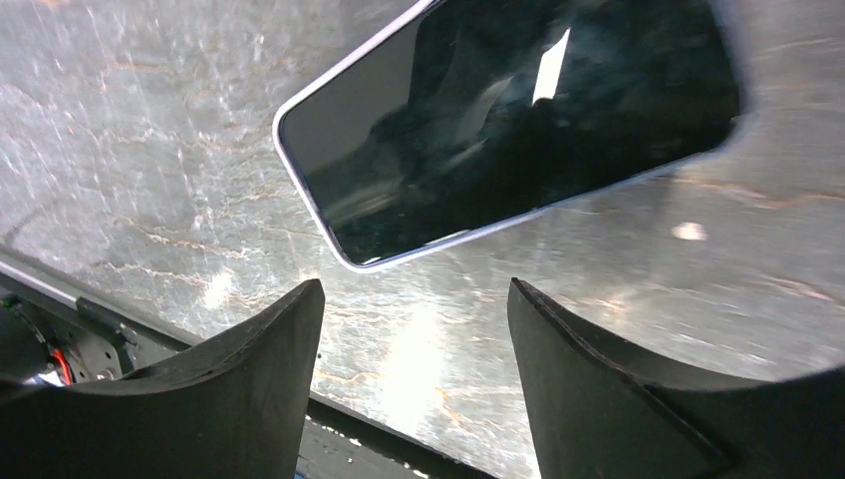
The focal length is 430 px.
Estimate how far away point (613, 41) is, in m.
0.121
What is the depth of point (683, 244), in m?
0.141
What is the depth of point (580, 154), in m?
0.136
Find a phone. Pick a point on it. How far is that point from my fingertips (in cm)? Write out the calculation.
Where the fingertips would meet: pixel (414, 291), depth ≈ 14.9 cm
Phone: pixel (505, 105), depth ≈ 13.9 cm
Forward = object depth − fingertip depth = 13.9 − 14.9 = -1.0 cm
Right of the fingertips ≈ 3.0 cm
Down from the fingertips ≈ -6.2 cm
Straight-line distance = √(forward² + right² + down²) = √((-1.0)² + 3.0² + (-6.2)²) = 7.0 cm
